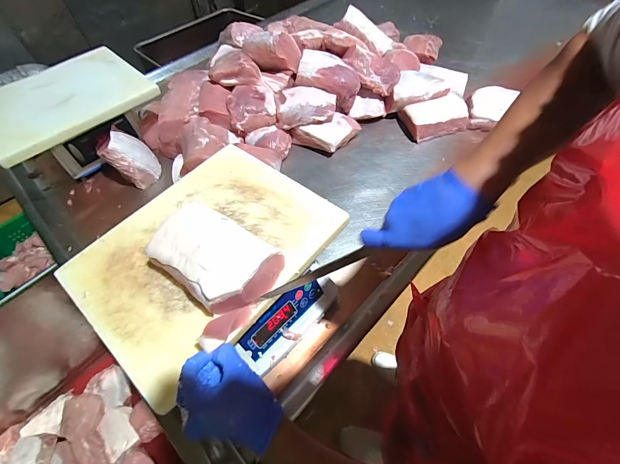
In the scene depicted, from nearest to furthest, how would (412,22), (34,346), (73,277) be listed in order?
(73,277) → (34,346) → (412,22)

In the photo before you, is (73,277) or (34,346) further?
(34,346)

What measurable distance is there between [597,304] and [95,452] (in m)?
1.356

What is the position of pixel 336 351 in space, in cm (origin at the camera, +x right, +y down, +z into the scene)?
(4.7, 21.0, 54.6)

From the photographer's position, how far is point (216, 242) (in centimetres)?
44.2

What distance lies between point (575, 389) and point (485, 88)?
3.261 ft

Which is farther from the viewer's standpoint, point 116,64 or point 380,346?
point 380,346

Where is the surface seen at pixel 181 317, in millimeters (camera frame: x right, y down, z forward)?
(-180, 120, 438)

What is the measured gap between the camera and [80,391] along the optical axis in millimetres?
1155

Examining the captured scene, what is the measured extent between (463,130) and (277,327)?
773 mm

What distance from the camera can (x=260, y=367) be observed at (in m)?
0.511

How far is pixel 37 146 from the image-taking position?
684mm

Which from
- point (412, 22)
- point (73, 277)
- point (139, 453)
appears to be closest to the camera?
point (73, 277)

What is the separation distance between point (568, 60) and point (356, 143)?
0.599 metres

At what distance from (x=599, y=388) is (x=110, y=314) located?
0.521 m

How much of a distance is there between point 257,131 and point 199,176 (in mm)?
312

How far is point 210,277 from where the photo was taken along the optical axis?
1.331 ft

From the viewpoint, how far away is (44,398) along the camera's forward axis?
43.97 inches

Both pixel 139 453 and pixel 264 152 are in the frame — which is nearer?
pixel 264 152

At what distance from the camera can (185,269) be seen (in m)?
0.425

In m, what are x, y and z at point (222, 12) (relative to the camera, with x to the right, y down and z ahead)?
(-0.541, -1.363, 1.932)

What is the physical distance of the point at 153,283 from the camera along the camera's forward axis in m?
0.473

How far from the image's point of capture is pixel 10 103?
76.1 centimetres
